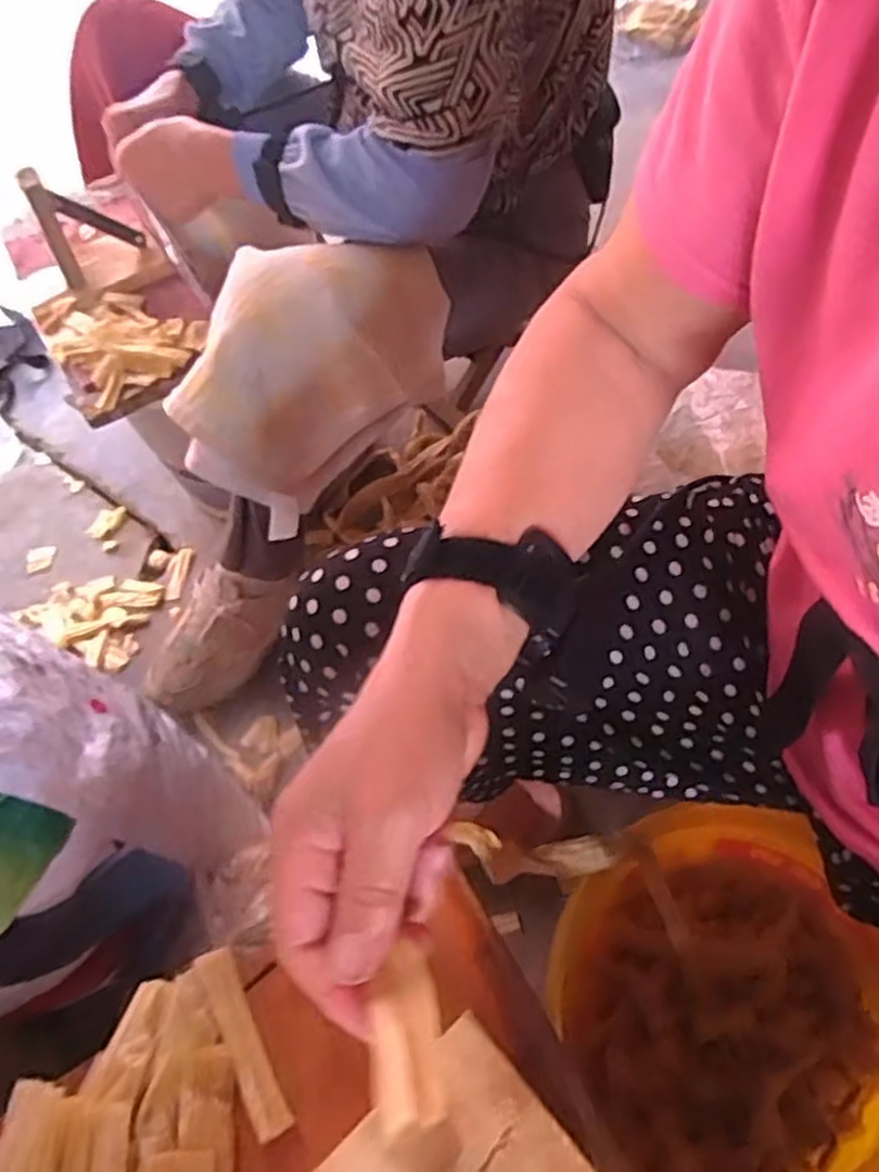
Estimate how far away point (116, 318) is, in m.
0.728
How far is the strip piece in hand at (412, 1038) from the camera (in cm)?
24.9
